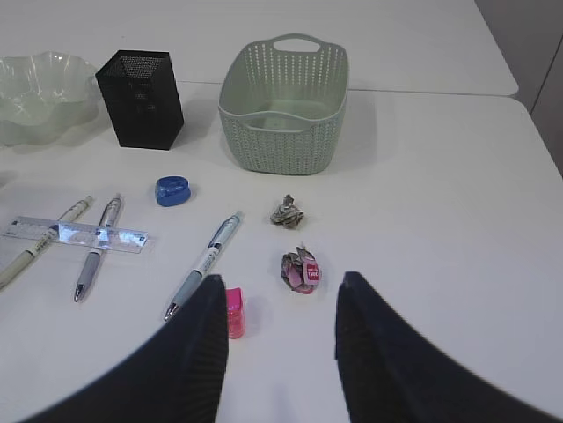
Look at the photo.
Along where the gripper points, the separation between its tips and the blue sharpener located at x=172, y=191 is 36.7 cm.
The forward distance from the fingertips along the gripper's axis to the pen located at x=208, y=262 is 27.7 cm.
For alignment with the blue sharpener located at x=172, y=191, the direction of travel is left.
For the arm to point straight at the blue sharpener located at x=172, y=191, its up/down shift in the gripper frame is 13.3 cm down.
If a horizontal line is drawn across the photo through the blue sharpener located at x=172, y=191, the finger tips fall below it.
